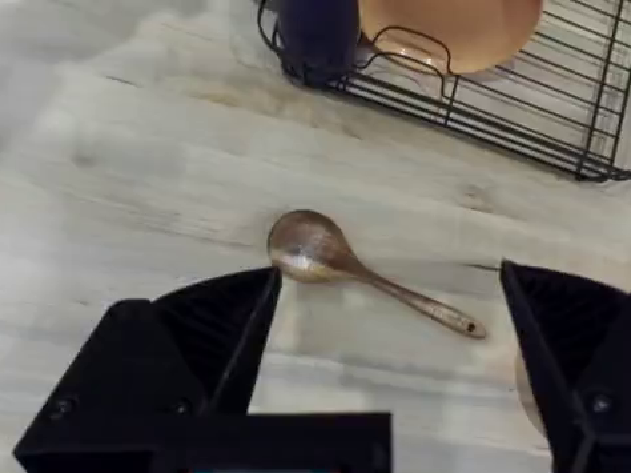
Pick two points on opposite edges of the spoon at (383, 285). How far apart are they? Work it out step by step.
Real span ≈ 23.9 cm
Endpoints: (272, 229), (485, 336)
Span in pixels = √((485 − 272)² + (336 − 229)²) = 238 px
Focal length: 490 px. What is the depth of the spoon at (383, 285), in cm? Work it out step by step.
Distance from the camera = focal length × real span / span in pixels = 490 × 23.9 / 238 = 49.2 cm
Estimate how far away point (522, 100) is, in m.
0.541
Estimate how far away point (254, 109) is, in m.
0.487
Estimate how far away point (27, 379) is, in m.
0.429
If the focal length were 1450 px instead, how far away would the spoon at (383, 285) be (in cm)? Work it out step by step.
Distance from the camera = focal length × real span / span in pixels = 1450 × 23.9 / 238 = 145.6 cm
